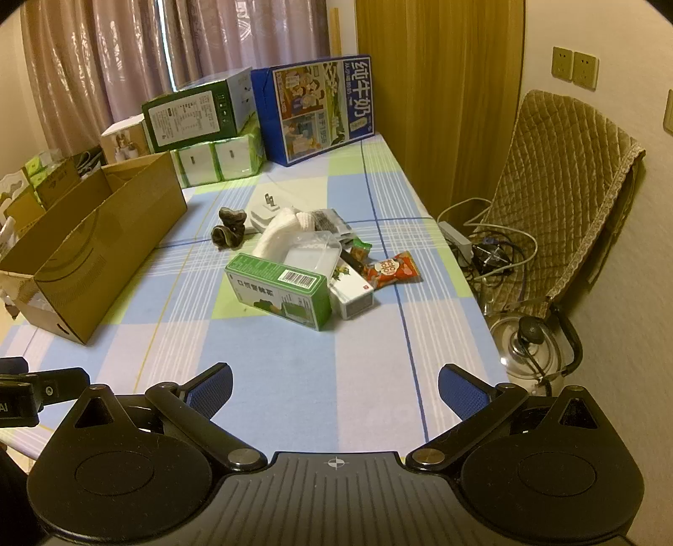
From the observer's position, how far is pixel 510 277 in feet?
2.654

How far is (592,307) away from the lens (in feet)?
1.976

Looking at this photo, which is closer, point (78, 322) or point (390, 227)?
point (78, 322)

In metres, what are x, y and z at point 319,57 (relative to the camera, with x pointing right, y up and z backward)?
(-0.079, 1.155, -1.244)

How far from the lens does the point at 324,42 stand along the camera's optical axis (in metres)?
1.187

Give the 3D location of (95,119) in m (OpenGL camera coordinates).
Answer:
(-1.364, 0.968, -1.184)

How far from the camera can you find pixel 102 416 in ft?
0.213

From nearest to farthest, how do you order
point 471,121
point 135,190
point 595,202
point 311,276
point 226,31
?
point 311,276
point 135,190
point 595,202
point 471,121
point 226,31

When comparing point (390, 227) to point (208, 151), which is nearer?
point (390, 227)

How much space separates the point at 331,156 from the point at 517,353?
558 mm

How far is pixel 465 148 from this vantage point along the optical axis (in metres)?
0.850

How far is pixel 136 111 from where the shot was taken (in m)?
1.280

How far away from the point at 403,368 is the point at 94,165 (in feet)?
6.023

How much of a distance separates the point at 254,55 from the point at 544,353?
1630mm

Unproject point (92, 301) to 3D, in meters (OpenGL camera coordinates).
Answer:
(-0.342, -0.016, -0.344)

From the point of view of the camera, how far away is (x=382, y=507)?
44 millimetres

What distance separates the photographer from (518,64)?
0.634 m

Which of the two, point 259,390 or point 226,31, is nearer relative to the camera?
point 259,390

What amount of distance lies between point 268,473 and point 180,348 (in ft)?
1.062

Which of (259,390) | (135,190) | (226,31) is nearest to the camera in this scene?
(259,390)

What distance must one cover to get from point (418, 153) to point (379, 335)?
0.727 meters

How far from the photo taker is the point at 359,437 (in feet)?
0.812

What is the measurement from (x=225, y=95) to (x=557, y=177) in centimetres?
76.9
